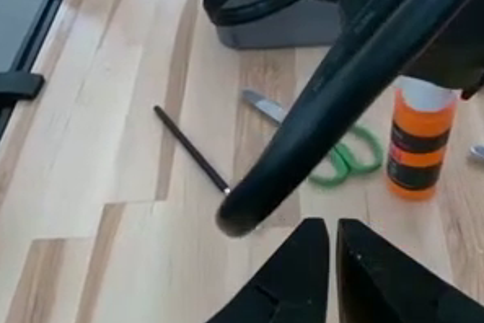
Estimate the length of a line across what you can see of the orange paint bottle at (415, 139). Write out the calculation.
Actual span ≈ 3.2 cm
Opposite edges: (391, 135), (447, 145)
Span in the image = √((447 − 391)² + (145 − 135)²) = 57 px
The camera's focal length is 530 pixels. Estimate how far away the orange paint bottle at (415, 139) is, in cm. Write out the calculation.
Distance = focal length × actual span ÷ span in the image = 530 × 3.2 ÷ 57 = 29.8 cm
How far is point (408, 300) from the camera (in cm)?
7.0
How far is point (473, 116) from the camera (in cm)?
38.5
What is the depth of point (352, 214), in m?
0.340
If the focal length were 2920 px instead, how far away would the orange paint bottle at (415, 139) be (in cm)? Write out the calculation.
Distance = focal length × actual span ÷ span in the image = 2920 × 3.2 ÷ 57 = 163.9 cm
